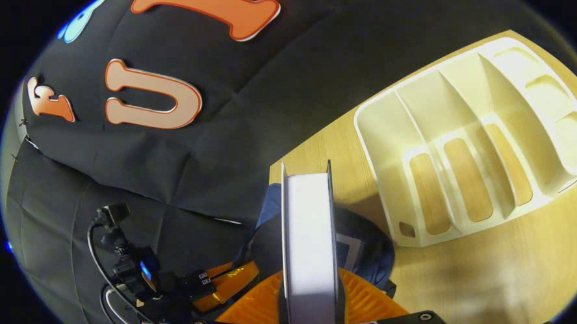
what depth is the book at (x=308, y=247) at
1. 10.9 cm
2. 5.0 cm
1.

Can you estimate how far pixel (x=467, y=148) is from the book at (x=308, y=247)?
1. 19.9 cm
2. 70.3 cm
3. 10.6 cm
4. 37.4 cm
4.

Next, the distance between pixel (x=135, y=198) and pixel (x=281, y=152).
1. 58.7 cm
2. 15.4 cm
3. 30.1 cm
1.

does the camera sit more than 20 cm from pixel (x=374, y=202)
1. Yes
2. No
1.

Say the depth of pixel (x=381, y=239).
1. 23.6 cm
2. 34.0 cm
2.

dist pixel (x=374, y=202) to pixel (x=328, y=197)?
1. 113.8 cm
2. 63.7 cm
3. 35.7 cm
3.

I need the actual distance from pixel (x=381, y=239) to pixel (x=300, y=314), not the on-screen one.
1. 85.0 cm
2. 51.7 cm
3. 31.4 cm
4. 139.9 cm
3.

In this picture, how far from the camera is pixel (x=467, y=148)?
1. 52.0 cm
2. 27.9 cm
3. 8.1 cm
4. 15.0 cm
2.

